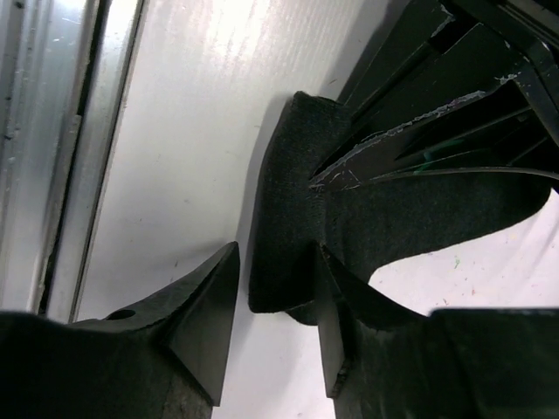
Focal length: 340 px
Test item: indicate whether the dark sock fabric seen at column 373, row 226 is located left or right of the gripper.
Answer:
right
